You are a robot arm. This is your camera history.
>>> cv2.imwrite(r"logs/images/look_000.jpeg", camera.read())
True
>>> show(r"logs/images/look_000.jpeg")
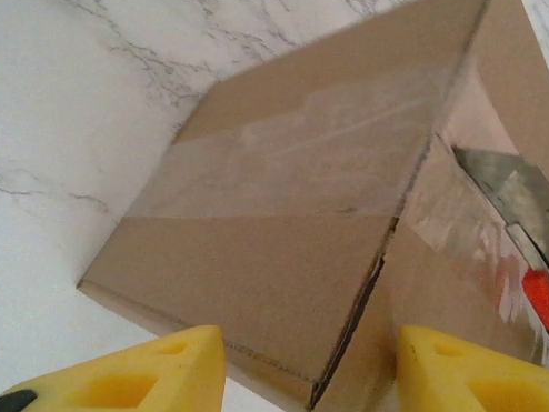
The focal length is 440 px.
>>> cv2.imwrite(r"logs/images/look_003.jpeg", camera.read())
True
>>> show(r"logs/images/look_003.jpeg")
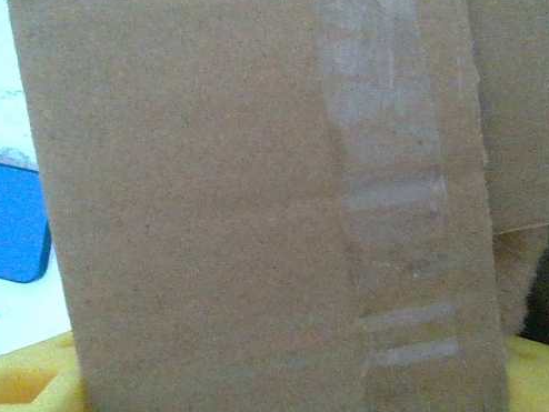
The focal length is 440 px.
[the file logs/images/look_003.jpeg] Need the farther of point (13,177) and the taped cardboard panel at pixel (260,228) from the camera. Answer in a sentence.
Point (13,177) lies farther out.
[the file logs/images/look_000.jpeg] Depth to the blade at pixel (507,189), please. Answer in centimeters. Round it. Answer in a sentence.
It's roughly 10 cm from the lens.
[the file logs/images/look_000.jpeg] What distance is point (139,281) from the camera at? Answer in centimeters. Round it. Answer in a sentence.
That's 16 cm.
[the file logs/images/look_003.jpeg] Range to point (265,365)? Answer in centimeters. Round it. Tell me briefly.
Depth: 6 cm.
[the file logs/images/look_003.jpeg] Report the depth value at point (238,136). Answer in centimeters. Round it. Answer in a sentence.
It's 6 cm away.
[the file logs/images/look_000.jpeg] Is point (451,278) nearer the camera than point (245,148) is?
Yes
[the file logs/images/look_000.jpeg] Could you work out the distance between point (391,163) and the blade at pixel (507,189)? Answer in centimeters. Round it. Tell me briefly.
Around 3 cm.
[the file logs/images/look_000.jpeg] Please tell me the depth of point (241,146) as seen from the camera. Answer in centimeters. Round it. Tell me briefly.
Approximately 17 cm.
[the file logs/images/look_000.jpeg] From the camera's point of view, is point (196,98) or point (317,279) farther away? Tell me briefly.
Probably point (196,98).
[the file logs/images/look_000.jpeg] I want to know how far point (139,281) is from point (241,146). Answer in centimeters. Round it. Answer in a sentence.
It's about 6 cm.
